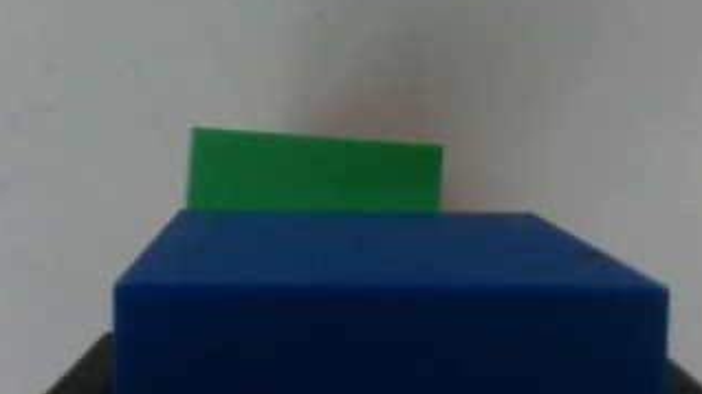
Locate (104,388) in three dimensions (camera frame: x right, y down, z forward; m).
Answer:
(-0.025, 0.020, 0.102)

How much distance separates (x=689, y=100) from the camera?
11.37 inches

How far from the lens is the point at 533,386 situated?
9.5cm

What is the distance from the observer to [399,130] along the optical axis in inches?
11.34

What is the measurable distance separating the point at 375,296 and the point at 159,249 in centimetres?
3.7

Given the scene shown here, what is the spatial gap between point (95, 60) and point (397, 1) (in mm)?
90

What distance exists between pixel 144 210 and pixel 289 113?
0.166ft

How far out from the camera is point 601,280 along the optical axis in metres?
0.102

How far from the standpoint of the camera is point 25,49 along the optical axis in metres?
0.288

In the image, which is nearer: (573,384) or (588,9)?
(573,384)

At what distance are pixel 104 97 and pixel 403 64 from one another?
0.088 m

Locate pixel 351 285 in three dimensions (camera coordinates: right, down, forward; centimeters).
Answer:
(0.0, 0.8, 9.3)

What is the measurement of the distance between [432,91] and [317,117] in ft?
0.112

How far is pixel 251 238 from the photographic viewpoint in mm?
130

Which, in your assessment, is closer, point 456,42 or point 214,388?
point 214,388

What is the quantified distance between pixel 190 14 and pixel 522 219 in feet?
0.508

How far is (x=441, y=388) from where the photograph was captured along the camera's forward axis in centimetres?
9.3

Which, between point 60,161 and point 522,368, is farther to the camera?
point 60,161

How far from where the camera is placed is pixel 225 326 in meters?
0.092

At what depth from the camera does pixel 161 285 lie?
0.093 m

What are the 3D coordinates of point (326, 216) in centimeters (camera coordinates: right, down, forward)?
(-0.4, 0.3, 16.7)
